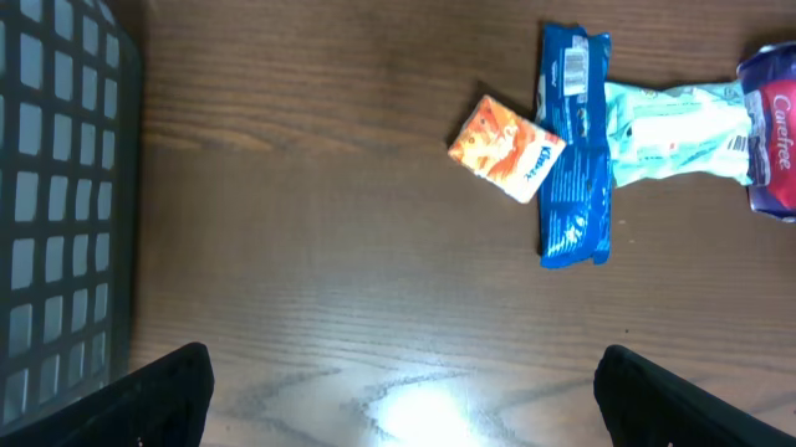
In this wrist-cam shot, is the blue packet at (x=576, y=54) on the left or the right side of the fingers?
Right
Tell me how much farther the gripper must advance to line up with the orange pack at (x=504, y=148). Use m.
0.228m
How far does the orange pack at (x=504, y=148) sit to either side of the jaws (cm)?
Right: 7.8cm
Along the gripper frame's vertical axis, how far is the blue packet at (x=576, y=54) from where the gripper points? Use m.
Up: 0.055m
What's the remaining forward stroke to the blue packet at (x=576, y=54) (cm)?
25.3cm
